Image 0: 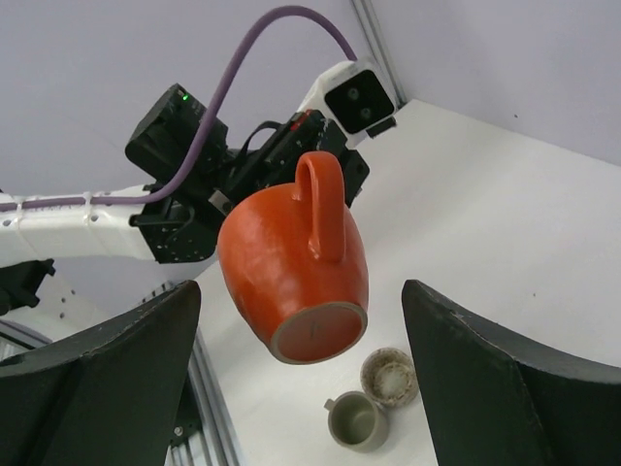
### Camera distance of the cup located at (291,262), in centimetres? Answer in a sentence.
It's about 13.4 cm away.

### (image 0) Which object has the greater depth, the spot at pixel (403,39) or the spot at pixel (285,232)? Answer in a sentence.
The spot at pixel (403,39) is the more distant one.

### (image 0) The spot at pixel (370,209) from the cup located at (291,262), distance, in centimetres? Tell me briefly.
Approximately 63.2 cm.

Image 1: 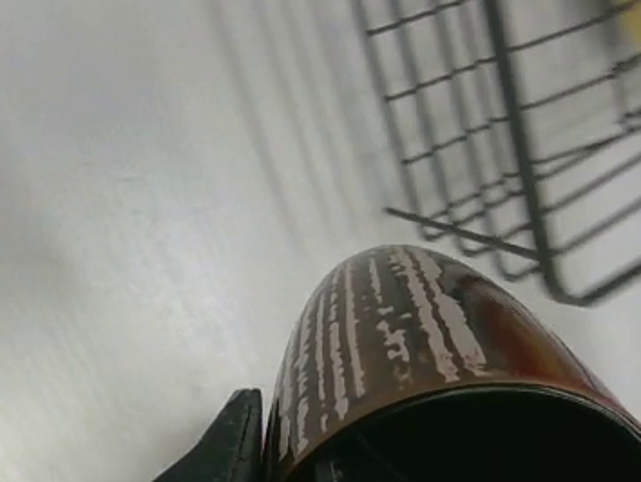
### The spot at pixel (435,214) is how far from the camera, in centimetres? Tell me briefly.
Maybe 39.7 cm.

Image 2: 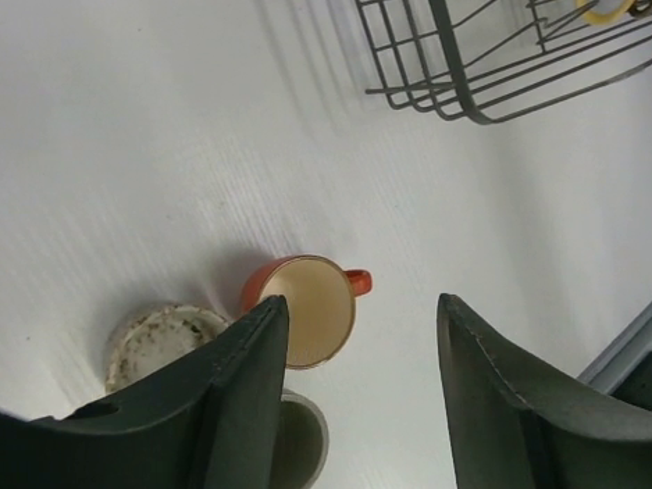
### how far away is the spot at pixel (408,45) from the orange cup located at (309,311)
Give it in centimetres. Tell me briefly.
Just about 21.4 cm.

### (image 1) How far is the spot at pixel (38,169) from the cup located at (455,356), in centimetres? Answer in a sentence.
It's about 21.9 cm.

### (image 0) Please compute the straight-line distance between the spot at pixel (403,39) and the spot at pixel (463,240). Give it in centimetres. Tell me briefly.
Best guess: 45.5 cm.

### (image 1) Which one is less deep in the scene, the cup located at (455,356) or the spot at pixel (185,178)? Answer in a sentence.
The cup located at (455,356) is the nearer one.

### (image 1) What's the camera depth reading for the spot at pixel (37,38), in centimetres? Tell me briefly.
About 27.6 cm.

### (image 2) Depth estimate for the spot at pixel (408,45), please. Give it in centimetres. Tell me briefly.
About 39.5 cm from the camera.

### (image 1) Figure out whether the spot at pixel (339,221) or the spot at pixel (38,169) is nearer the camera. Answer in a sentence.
The spot at pixel (38,169) is the nearer one.

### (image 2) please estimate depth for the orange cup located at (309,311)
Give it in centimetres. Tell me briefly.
Somewhere near 31.6 cm.

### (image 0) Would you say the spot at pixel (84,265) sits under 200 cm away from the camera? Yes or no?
Yes.

